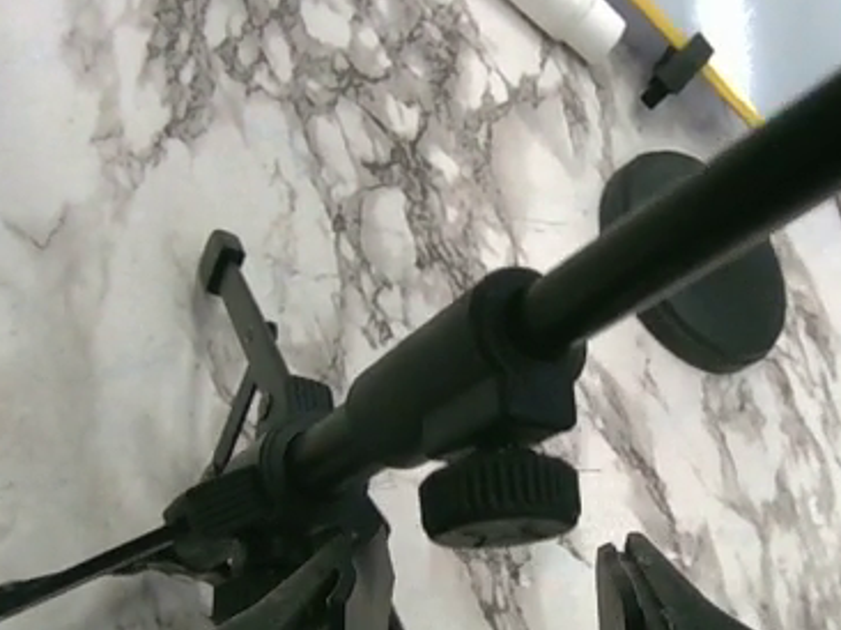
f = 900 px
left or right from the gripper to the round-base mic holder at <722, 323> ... right
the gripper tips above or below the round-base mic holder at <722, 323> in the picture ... below
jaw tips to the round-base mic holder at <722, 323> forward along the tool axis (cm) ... 22.3
